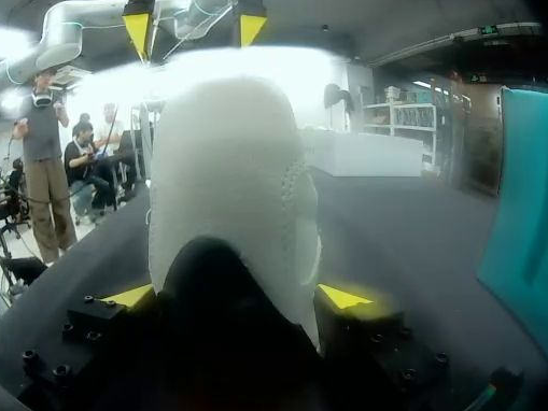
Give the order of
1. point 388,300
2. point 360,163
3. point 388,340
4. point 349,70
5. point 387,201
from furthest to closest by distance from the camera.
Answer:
point 349,70
point 360,163
point 387,201
point 388,300
point 388,340

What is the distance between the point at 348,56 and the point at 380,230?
5320 mm

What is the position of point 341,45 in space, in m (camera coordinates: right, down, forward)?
(1.648, -3.491, 3.975)

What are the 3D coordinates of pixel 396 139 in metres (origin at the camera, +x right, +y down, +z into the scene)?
(0.314, -0.163, 0.496)

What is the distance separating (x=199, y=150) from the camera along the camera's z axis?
7.1cm

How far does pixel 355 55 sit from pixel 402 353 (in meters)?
5.574

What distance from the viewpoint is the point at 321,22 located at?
11.165ft

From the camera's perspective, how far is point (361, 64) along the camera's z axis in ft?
13.515

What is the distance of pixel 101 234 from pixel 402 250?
328 millimetres

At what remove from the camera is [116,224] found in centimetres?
24.1

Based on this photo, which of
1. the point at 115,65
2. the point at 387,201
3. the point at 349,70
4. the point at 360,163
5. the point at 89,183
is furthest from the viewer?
the point at 349,70

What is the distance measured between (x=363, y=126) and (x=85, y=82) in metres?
6.253

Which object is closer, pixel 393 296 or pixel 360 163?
pixel 393 296

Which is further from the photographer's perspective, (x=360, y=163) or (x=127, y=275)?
(x=360, y=163)

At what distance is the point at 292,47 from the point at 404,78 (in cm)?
249.7

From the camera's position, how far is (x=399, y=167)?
1.701ft

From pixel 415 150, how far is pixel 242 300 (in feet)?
2.044

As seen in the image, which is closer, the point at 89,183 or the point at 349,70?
the point at 89,183

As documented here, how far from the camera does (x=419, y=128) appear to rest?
2954mm

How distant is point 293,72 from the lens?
4.148 m

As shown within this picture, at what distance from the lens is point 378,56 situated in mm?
3569

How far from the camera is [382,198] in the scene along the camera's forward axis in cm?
34.1

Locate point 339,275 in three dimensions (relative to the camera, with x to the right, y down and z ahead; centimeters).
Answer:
(5.0, 5.2, 15.9)
